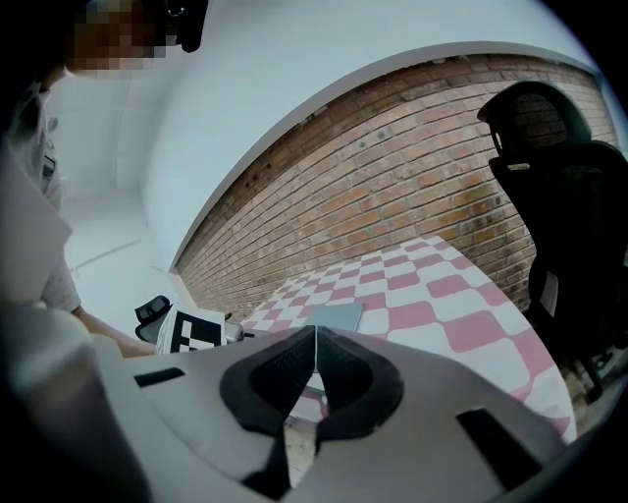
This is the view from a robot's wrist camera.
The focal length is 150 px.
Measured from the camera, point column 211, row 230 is 110.2 centimeters away.
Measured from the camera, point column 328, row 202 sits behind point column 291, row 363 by 58.8 centimeters.
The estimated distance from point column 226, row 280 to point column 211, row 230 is 47.6 centimeters.
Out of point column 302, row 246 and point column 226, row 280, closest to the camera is point column 302, row 246.
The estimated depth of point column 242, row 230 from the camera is 94.1 centimeters.
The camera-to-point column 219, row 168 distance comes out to 68.5 centimeters.
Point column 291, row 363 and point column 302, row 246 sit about 72.7 centimeters from each other.
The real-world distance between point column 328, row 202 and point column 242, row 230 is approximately 62.3 centimeters.
